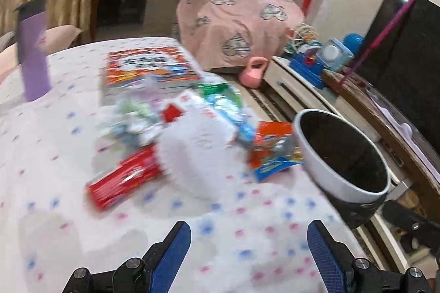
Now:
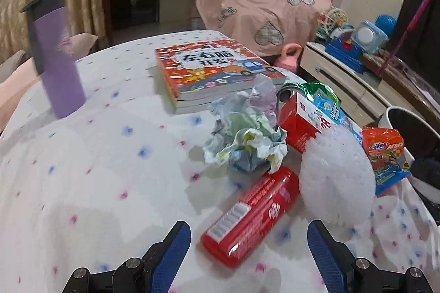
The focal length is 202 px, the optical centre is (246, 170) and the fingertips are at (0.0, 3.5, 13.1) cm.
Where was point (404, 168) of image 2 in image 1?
[294, 159]
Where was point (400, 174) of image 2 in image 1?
[287, 163]
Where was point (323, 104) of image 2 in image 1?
[217, 99]
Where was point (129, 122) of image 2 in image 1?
[73, 110]
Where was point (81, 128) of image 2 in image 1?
[41, 110]
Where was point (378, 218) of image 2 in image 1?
[252, 201]
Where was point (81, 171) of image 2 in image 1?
[33, 141]
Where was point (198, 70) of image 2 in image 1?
[131, 71]
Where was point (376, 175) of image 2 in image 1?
[260, 164]
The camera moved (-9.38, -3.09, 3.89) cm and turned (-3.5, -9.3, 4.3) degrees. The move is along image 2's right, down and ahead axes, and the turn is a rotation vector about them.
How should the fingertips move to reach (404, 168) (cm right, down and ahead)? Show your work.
Match in image 1: (294, 159)
Lens distortion: too large to triangulate
Depth by eye ≈ 18.3 cm
Right of the camera ≈ 18.6 cm
Down from the camera ≈ -0.3 cm
Offset = (right, down, depth) - fingertips = (18.6, -0.3, 18.3) - (0.0, 3.5, 13.1) = (18.6, -3.8, 5.2) cm
If I closed now, would that point be between the fingertips? no
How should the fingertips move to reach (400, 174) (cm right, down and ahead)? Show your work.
Match in image 1: (287, 163)
Lens distortion: too large to triangulate
Depth by eye ≈ 18.2 cm
Right of the camera ≈ 17.7 cm
Down from the camera ≈ 0.4 cm
Offset = (right, down, depth) - fingertips = (17.7, 0.4, 18.2) - (0.0, 3.5, 13.1) = (17.7, -3.1, 5.1) cm
If I closed now, would that point be between the fingertips? no
